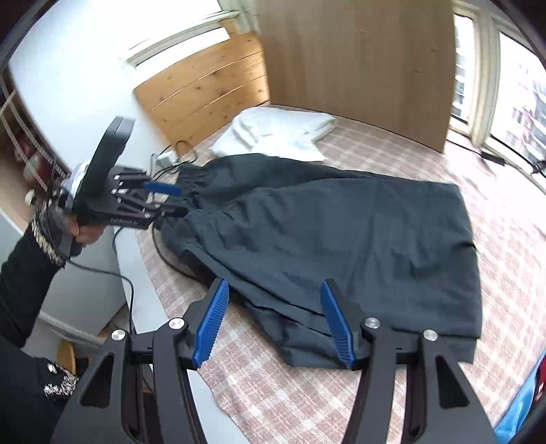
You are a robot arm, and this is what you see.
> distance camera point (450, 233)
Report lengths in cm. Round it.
23
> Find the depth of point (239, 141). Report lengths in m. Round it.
0.44
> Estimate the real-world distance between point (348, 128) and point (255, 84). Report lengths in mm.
382
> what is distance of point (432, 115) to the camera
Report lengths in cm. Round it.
26
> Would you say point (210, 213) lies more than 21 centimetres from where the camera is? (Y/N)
Y
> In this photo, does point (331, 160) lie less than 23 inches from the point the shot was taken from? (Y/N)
Y
